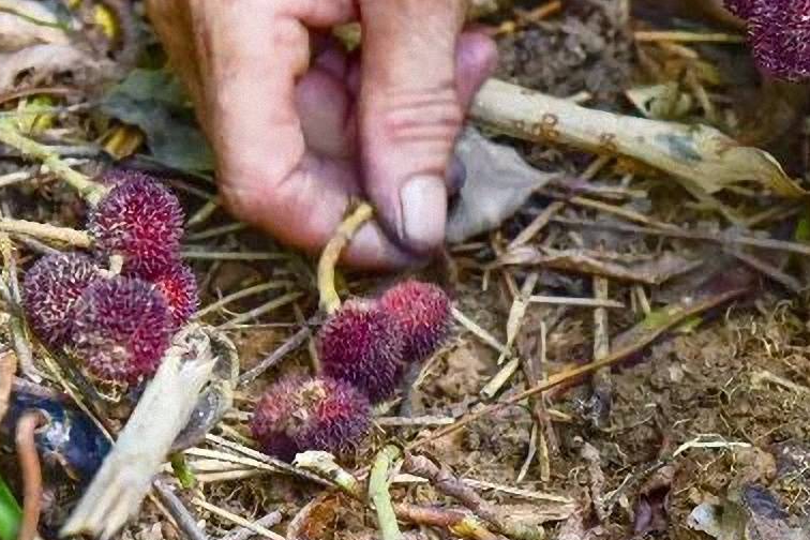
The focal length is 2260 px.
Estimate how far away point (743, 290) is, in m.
0.627
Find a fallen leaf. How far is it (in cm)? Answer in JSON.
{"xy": [630, 139], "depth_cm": 64.3}
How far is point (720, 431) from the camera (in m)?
0.594
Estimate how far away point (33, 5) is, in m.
0.679
